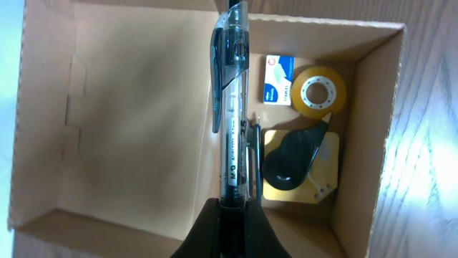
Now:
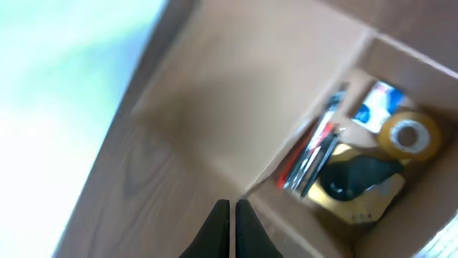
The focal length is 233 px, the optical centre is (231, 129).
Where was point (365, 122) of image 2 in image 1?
[275, 99]
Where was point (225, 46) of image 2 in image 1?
[89, 68]
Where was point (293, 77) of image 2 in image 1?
[171, 79]
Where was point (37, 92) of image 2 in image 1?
out of view
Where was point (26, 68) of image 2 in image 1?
out of view
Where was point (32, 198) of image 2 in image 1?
out of view
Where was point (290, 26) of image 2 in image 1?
[149, 25]
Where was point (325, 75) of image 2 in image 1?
[202, 67]
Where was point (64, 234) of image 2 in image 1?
out of view
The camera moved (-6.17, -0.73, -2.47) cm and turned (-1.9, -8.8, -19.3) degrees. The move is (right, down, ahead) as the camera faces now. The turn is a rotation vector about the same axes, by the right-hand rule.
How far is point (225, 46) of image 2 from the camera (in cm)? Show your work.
In image 1: (89, 68)
Lens distortion: small
Corrected for the turn = (89, 68) rotated by (1.9, 8.8, 19.3) degrees = (159, 29)
Parallax in x = 159 - 225 = -66 px
Pixels from centre = 159 - 231 = -72 px
Depth = (focal length * move right - pixels from centre * move ahead) / parallax = (233 * (-6.17) - (-72) * (-2.47)) / (-66) = (-1437.61 - 177.84) / (-66) = -1615.45 / (-66) = 24.5 cm
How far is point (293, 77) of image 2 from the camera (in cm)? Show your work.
In image 1: (171, 79)
Lens distortion: small
Corrected for the turn = (171, 79) rotated by (1.9, 8.8, 19.3) degrees = (228, 61)
Parallax in x = 228 - 293 = -65 px
Pixels from centre = 228 - 231 = -3 px
Depth = (focal length * move right - pixels from centre * move ahead) / parallax = (233 * (-6.17) - (-3) * (-2.47)) / (-65) = (-1437.61 - 7.41) / (-65) = -1445.02 / (-65) = 22.2 cm
